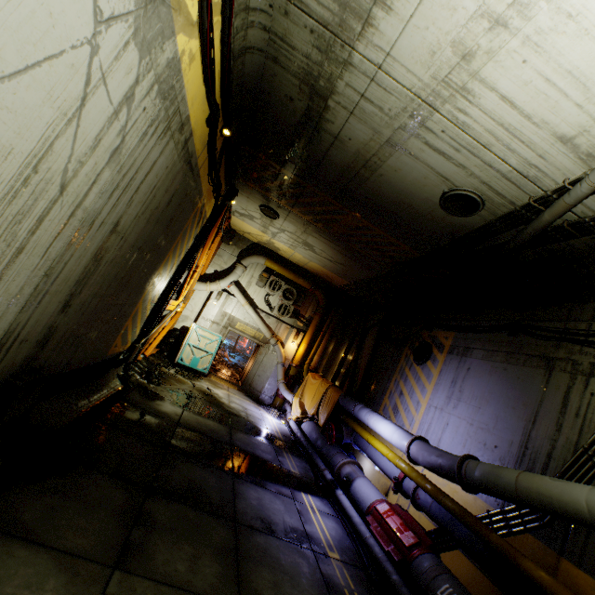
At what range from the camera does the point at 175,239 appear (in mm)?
7148

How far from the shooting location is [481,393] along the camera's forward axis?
7.21 metres

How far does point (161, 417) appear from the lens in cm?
741

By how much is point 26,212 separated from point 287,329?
44.2 ft

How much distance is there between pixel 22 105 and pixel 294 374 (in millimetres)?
14290

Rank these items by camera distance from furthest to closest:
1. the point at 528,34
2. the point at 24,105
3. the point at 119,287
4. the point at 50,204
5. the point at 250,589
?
the point at 119,287 → the point at 250,589 → the point at 528,34 → the point at 50,204 → the point at 24,105

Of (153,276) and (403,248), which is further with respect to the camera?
(403,248)

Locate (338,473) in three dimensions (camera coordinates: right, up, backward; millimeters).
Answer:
(1191, -5071, -8562)

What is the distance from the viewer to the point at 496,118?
429 cm

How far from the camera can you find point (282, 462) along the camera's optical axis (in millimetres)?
8461

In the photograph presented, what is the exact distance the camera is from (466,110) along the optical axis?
4.38 metres

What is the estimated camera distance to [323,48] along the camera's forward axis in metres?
4.52

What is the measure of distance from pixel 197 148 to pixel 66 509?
5.75 m

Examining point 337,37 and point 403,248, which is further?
point 403,248

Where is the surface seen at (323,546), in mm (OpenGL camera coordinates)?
(470, -4575, -5473)

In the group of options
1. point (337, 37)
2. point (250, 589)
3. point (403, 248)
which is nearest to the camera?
point (250, 589)

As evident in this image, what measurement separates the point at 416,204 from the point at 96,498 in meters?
7.84

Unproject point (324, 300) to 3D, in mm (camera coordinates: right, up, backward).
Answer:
(1466, -174, -15898)

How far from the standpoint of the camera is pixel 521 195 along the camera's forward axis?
5.31 meters

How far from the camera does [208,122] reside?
5.23 metres

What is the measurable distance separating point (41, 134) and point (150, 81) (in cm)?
147

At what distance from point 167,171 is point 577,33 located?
5.37m

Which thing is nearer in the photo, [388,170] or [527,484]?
[527,484]
